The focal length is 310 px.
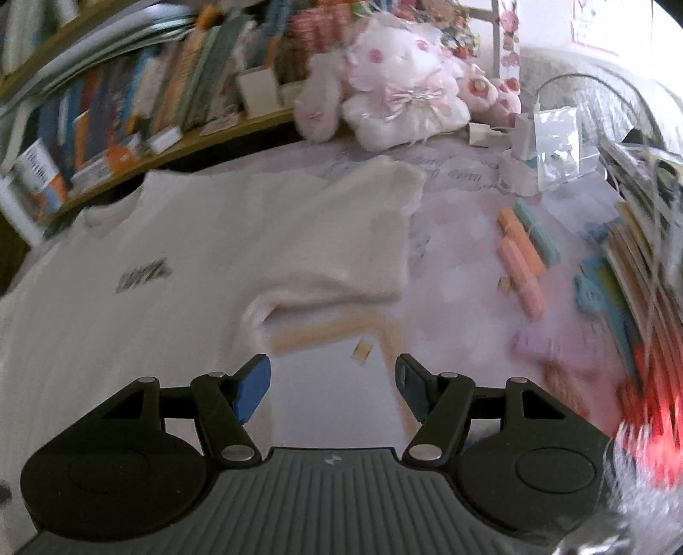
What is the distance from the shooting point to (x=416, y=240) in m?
0.270

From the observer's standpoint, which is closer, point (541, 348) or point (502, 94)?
point (541, 348)

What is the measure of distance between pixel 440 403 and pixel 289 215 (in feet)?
0.903

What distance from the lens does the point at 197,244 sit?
12.64 inches

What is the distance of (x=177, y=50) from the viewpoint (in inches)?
14.09

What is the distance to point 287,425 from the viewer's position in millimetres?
193

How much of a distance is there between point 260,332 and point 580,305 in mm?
257

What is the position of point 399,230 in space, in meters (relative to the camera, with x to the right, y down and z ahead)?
(0.063, -0.049, 0.280)

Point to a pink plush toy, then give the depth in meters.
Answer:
(396, 89), 0.310 meters

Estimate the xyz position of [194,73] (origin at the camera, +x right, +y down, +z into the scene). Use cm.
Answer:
(-21.3, -33.3, 38.8)

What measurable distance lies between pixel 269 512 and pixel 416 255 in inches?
9.51

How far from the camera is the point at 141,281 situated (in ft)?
1.005

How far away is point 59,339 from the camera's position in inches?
11.07

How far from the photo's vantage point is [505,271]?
0.233m

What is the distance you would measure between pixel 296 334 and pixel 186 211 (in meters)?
0.243

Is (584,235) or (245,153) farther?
(245,153)

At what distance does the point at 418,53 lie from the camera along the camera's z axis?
288mm

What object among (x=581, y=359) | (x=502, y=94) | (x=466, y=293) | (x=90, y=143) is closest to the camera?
(x=581, y=359)
